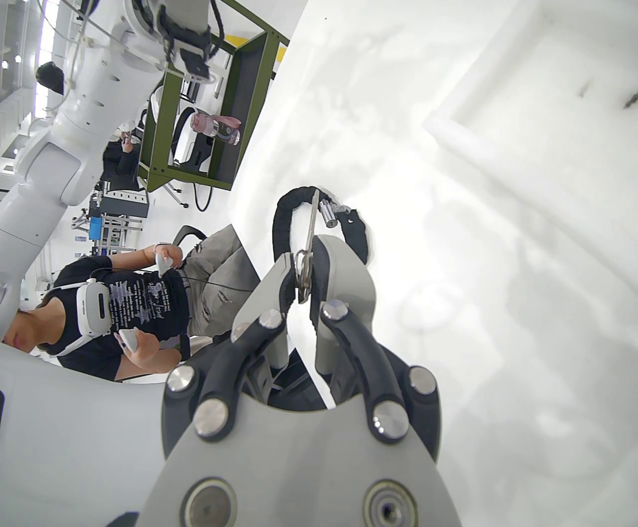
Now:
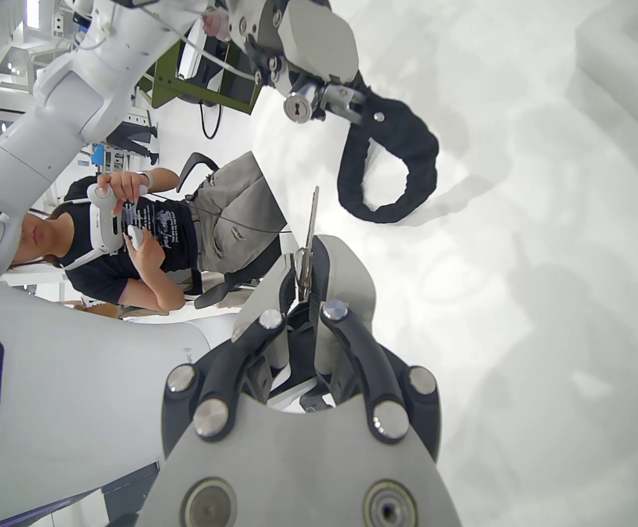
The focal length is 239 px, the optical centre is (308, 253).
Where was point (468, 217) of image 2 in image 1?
[391, 262]
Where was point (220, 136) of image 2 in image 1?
[210, 209]
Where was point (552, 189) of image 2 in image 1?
[441, 234]
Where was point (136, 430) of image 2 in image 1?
[118, 484]
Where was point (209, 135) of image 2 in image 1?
[201, 208]
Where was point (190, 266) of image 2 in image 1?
[180, 332]
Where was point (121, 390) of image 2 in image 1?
[105, 444]
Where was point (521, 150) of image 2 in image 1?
[416, 208]
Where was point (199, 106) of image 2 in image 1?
[193, 184]
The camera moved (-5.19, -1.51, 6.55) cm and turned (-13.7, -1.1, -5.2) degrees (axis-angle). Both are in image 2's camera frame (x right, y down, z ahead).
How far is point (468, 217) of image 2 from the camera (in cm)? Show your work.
Match in image 1: (391, 262)
Lens distortion: too large to triangulate
Estimated depth ≈ 24.6 cm
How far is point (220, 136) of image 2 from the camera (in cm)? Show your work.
Match in image 1: (210, 209)
Lens distortion: small
With the camera's turn undone = (210, 209) rotated by (13.7, 1.1, 5.2) degrees = (215, 137)
Shift in x = 215 - 220 = -5 px, too small to triangulate
Estimated depth ≈ 207.6 cm
